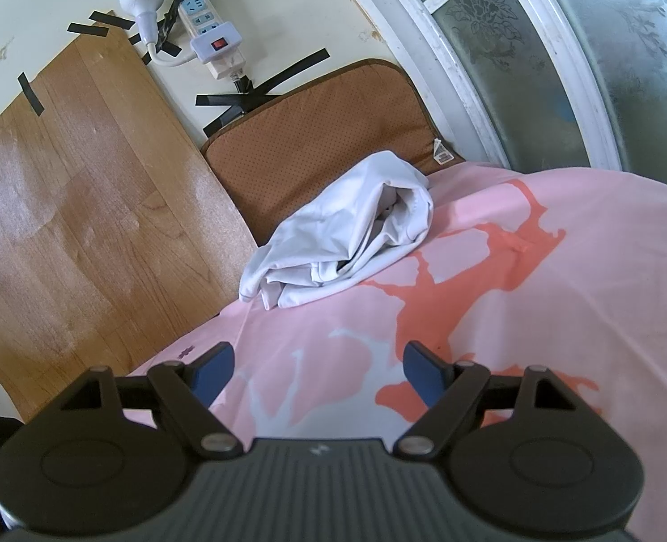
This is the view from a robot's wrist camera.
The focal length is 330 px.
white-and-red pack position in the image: no white-and-red pack visible
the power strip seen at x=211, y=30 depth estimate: 349 millimetres
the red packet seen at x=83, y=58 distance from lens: red packet not found
